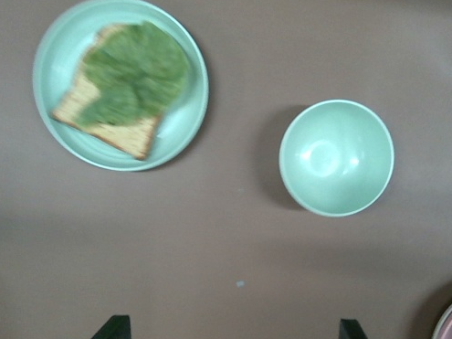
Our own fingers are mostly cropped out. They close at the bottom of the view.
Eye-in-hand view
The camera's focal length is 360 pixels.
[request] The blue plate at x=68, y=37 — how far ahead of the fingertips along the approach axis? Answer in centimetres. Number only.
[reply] 26.9
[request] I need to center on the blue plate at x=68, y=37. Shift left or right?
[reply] left
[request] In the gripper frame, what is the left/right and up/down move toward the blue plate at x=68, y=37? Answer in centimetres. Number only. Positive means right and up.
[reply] [-21.2, 23.5]
